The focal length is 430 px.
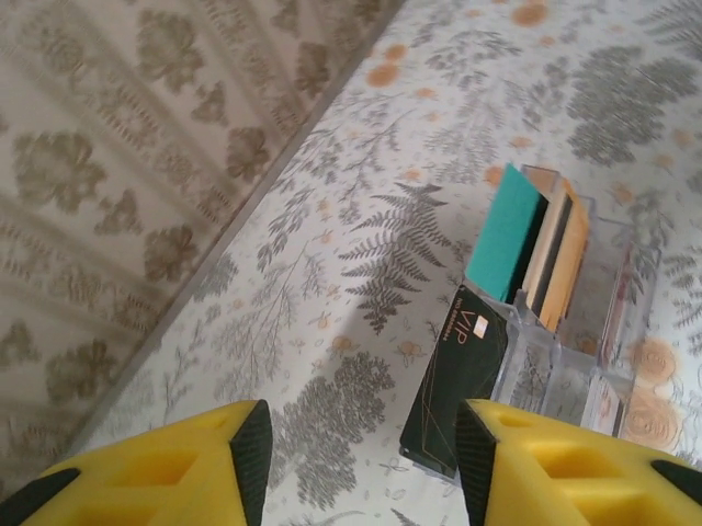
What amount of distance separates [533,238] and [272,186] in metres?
0.306

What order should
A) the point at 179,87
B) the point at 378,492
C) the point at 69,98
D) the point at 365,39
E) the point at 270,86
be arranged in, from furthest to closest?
the point at 365,39, the point at 270,86, the point at 179,87, the point at 69,98, the point at 378,492

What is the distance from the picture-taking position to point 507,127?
424mm

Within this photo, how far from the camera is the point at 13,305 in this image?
1.125 feet

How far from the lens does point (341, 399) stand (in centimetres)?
34.4

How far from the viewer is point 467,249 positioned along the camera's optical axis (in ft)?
1.227

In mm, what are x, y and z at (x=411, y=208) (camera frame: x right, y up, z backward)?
(55, 53, -412)

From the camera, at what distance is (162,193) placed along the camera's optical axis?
1.368ft

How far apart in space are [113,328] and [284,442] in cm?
21.5

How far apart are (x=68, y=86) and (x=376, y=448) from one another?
36.2 centimetres

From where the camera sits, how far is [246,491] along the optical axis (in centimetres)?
7.8

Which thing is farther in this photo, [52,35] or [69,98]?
[69,98]

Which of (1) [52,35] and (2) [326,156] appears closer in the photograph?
(1) [52,35]

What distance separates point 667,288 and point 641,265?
24 millimetres

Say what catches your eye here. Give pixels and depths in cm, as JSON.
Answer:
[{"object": "teal card", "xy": [507, 231], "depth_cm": 26.2}, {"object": "tray", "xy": [570, 373], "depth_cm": 30.3}, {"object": "black card", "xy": [461, 379], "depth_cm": 22.4}]

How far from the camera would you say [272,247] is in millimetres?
442

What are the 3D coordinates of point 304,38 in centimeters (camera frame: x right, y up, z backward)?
(-5.9, 26.3, -49.7)

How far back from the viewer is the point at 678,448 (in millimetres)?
265
